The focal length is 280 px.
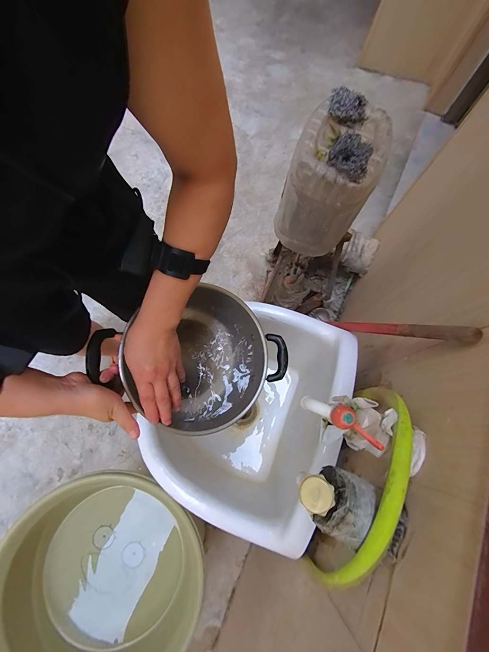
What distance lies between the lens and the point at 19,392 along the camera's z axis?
0.320 meters

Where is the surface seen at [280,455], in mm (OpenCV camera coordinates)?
(95, 343, 750)

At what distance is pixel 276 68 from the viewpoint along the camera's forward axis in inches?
62.74

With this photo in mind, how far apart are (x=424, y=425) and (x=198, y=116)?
0.453m

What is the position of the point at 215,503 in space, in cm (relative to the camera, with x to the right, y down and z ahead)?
(-5.4, 33.6, 54.0)

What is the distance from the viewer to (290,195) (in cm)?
63.1

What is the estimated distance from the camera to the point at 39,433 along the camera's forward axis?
1047mm

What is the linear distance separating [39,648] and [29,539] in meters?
0.187

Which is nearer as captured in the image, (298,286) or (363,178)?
(363,178)

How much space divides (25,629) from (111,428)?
0.558 meters

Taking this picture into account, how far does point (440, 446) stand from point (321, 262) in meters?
1.045

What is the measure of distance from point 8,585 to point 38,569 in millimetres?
63

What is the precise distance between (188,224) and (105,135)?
122 mm

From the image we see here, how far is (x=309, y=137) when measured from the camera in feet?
1.806

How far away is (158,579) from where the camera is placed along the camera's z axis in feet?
2.322

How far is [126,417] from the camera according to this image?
15.58 inches

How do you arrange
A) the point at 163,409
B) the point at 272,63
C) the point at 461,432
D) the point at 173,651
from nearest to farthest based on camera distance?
the point at 461,432 → the point at 163,409 → the point at 173,651 → the point at 272,63

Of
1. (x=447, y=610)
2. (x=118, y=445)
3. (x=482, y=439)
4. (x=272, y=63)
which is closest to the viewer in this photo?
(x=447, y=610)

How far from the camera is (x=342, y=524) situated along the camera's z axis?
12.81 inches

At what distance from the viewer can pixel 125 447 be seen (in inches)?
41.00

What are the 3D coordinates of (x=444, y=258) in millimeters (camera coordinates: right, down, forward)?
(462, -157, 658)

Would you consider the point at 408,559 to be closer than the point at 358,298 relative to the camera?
Yes

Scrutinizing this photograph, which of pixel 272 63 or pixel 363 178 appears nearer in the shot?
pixel 363 178
